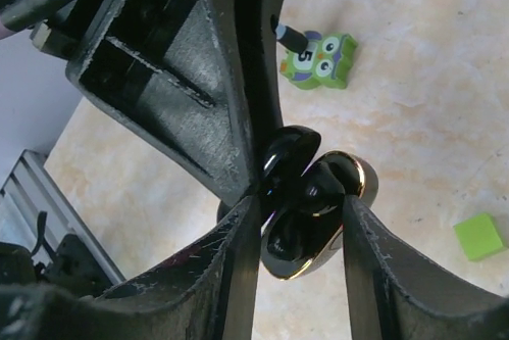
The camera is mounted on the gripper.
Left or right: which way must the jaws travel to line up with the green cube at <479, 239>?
Right
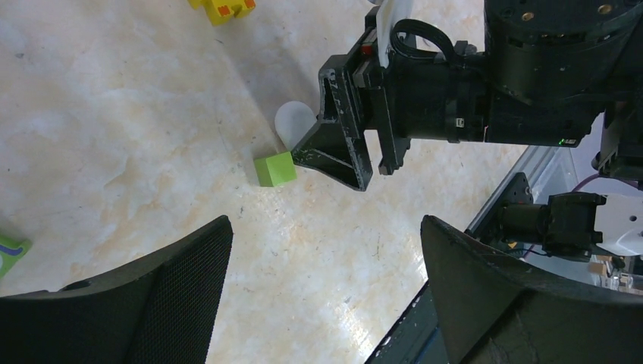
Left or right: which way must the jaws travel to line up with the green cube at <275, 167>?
Left
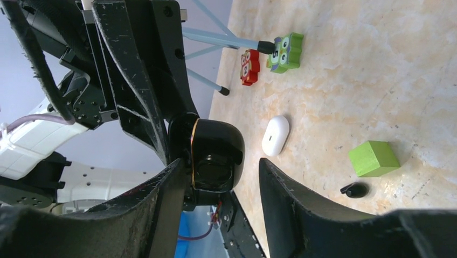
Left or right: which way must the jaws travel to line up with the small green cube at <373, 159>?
Right
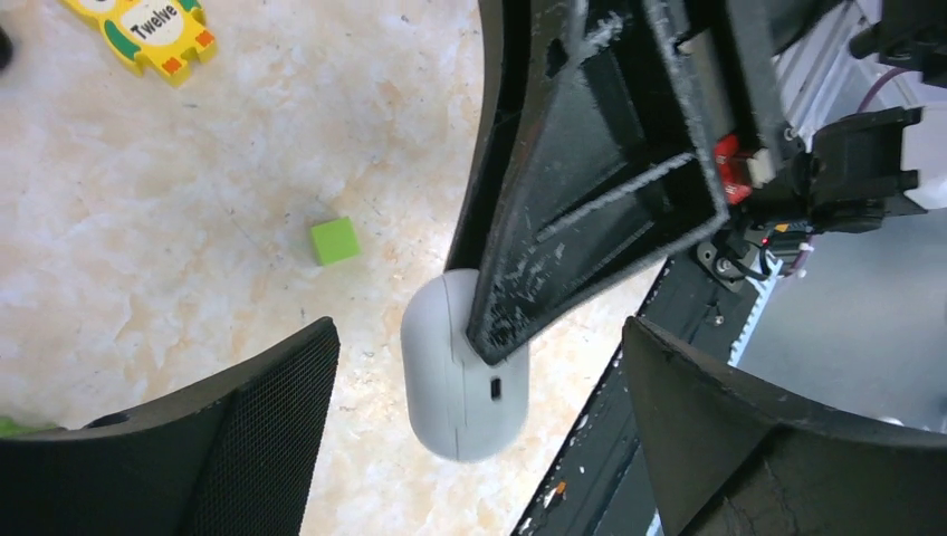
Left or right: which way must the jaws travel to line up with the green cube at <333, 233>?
Left
